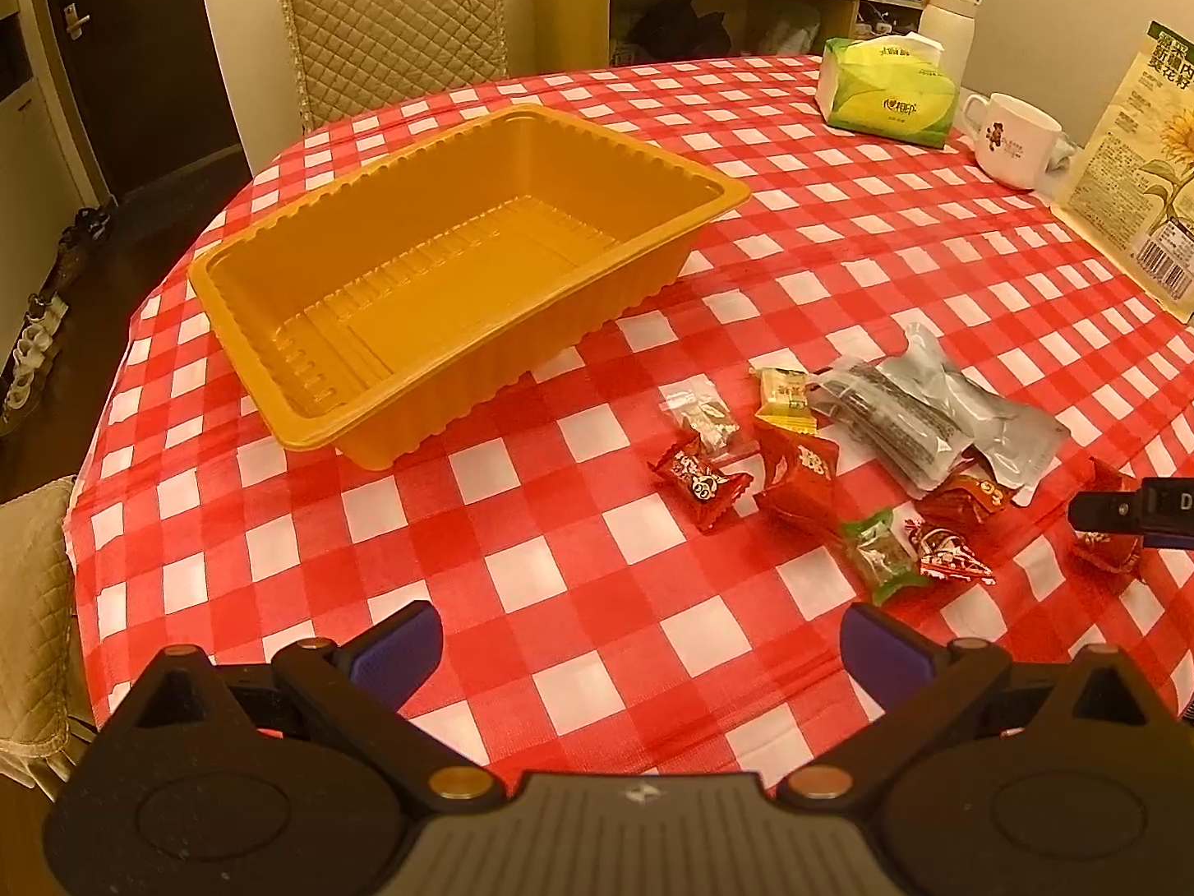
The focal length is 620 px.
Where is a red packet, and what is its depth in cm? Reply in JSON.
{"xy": [682, 466], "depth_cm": 26.8}
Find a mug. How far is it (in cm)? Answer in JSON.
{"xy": [1016, 136], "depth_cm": 46.9}
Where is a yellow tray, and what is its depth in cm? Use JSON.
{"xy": [380, 307], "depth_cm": 35.2}
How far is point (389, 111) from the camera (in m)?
0.549
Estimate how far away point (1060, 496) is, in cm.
28.3
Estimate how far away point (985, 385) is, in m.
0.335
